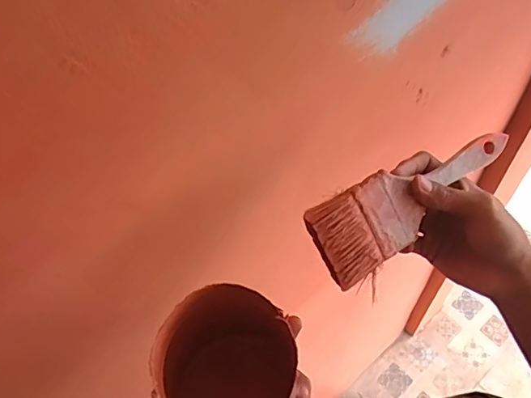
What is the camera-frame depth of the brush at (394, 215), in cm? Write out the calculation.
Opposite edges: (315, 245), (507, 140)
Real span parallel to the image plane ≈ 17.6 cm
Apparent span = √((507 - 315)² + (245 - 140)²) = 219 px
Focal length ≈ 510 px
Depth = focal length × real span / apparent span = 510 × 17.6 / 219 = 41.0 cm
